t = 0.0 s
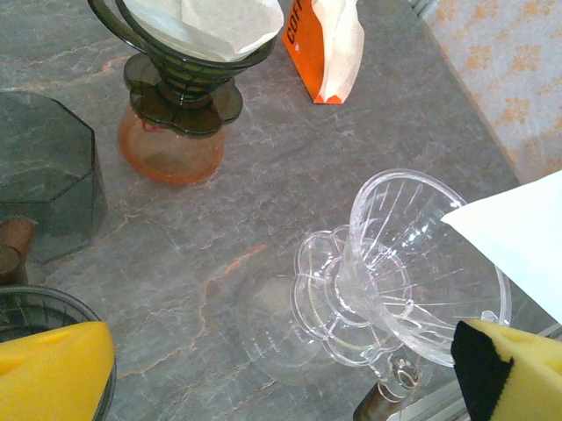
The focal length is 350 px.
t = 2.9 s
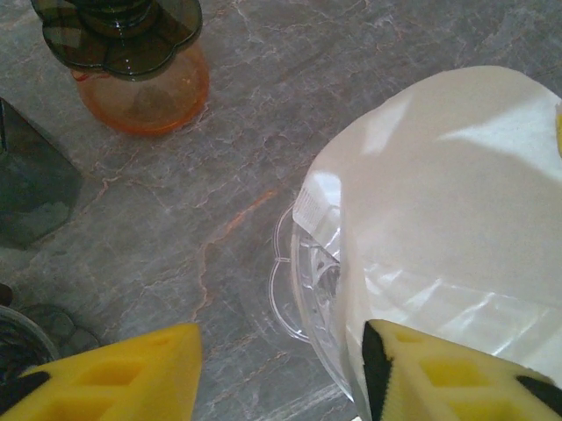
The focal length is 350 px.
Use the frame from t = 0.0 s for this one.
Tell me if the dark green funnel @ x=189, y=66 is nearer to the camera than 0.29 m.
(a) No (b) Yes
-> (b)
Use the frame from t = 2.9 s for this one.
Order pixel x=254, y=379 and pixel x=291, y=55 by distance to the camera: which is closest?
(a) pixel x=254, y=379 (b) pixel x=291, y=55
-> (a)
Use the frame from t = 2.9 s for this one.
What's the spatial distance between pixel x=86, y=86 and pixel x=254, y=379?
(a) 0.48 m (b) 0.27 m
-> (b)
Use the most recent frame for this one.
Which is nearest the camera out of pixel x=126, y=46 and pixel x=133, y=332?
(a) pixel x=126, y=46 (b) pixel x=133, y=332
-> (a)
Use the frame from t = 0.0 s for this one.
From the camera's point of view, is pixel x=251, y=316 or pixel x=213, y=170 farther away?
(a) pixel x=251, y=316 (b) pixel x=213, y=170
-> (b)
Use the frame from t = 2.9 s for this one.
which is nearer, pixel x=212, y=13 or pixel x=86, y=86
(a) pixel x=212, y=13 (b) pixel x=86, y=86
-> (b)
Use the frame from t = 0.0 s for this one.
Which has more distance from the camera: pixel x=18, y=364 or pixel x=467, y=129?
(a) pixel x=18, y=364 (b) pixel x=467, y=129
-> (b)
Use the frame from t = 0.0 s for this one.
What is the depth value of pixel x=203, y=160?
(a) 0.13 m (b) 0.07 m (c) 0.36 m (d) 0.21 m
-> (c)
